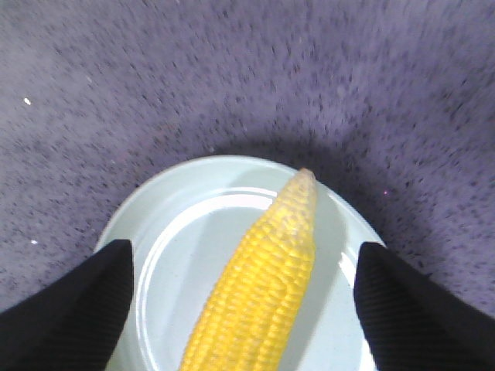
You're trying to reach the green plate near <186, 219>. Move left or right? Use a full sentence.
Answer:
To line up with the green plate near <186, 219>, the gripper must shift left.
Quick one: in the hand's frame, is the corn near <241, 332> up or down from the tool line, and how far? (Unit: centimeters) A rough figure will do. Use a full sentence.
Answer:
The gripper's vertical error to the corn near <241, 332>, expressed in its own frame, is 6 centimeters down.
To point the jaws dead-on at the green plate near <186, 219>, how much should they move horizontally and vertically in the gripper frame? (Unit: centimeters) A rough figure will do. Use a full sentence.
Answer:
The sideways and vertical offset from the gripper's axis to the green plate near <186, 219> is 4 centimeters to the left and 4 centimeters down.
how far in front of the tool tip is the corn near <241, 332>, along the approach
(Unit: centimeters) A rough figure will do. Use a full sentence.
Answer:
The axial distance from the jaws to the corn near <241, 332> is 4 centimeters.
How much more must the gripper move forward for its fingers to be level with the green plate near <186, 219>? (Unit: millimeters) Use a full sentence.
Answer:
Along the gripper's pointing direction, the green plate near <186, 219> lies ahead of the fingertips by 109 millimeters.
